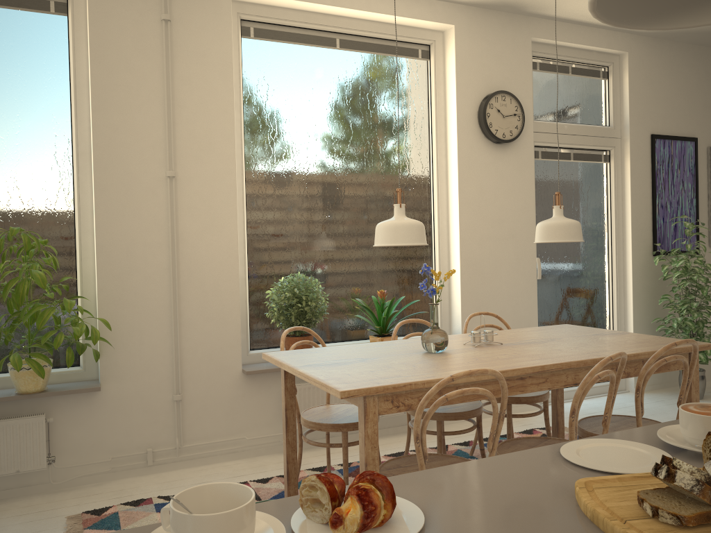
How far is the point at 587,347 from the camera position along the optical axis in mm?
2697

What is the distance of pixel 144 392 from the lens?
3.40 meters

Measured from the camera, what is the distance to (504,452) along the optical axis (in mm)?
2359

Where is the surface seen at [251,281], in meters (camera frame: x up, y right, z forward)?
(-0.12, -0.65, 3.83)

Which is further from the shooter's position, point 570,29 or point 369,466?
point 570,29

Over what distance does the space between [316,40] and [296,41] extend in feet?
0.48

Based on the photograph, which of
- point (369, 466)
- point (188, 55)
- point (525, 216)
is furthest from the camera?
point (525, 216)

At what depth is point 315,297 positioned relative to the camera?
11.9 feet

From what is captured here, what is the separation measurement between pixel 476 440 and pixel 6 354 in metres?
2.61

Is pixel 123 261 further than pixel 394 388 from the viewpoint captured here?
Yes

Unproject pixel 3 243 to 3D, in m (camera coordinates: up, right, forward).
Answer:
(0.09, -1.75, 3.06)

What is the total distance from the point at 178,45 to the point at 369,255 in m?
1.75

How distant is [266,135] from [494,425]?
97.5 inches

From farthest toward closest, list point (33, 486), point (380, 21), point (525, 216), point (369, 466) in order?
point (525, 216) > point (380, 21) > point (33, 486) > point (369, 466)

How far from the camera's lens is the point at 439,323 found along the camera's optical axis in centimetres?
438

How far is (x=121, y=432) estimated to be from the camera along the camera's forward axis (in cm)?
335

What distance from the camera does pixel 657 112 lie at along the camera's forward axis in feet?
16.7

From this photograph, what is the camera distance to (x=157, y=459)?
3.43 meters

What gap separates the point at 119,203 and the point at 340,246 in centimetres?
141

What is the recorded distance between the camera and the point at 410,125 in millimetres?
4304

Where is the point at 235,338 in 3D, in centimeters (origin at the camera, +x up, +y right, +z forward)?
(-45, -71, 361)

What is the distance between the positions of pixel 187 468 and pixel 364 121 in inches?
96.2

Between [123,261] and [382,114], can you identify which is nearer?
[123,261]
